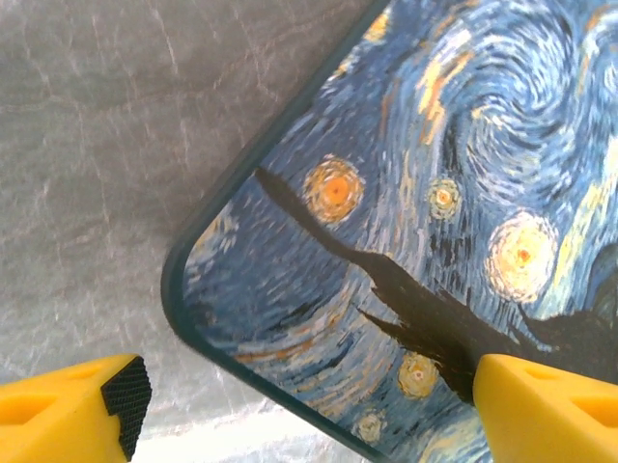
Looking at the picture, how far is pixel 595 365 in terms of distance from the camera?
0.106 m

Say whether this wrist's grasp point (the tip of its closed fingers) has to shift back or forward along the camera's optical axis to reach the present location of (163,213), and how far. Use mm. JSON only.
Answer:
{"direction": "forward", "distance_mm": 42}

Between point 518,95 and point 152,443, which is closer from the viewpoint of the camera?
point 518,95

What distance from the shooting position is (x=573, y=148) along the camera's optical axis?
100mm

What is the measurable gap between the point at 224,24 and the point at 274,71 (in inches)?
0.95

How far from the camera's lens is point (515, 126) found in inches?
3.76

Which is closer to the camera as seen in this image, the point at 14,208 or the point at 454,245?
the point at 454,245

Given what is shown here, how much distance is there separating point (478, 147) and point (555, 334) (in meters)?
0.056

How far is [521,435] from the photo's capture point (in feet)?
0.245

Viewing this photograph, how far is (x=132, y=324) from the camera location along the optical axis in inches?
5.30

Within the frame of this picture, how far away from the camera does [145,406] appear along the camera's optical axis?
0.313ft

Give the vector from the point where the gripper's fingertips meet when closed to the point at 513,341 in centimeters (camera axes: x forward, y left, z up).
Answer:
(0.6, -5.4, 0.6)

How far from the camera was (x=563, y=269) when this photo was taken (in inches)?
4.00

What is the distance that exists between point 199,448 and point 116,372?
0.084 meters

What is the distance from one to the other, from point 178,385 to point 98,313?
1.56 inches

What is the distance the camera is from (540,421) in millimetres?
69

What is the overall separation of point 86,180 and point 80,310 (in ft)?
0.145

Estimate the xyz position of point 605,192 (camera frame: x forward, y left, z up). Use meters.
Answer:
(0.103, -0.082, 0.011)

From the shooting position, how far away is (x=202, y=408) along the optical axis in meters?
0.145

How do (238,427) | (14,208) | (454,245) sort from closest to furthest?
(454,245) < (14,208) < (238,427)

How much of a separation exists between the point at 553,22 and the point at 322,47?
0.272 ft

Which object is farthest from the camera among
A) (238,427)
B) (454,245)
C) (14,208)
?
(238,427)

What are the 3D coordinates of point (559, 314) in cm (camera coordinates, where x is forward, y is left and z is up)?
(10.2, -7.0, -2.2)

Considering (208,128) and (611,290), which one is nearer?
(611,290)

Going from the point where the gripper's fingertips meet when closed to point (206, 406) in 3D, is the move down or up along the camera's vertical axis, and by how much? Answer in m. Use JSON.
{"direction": "down", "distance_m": 0.032}

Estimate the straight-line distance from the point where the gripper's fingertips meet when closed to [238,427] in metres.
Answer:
0.076

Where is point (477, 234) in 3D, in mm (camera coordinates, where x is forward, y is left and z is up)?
(95, -44, -1)
